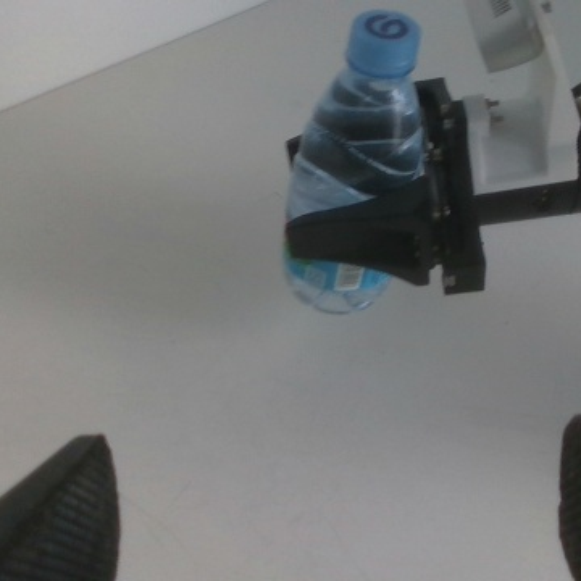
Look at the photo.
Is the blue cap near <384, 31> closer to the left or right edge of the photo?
Right
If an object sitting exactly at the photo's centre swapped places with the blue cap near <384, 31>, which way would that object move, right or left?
Right
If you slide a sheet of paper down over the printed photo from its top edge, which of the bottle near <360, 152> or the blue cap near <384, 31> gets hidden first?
The blue cap
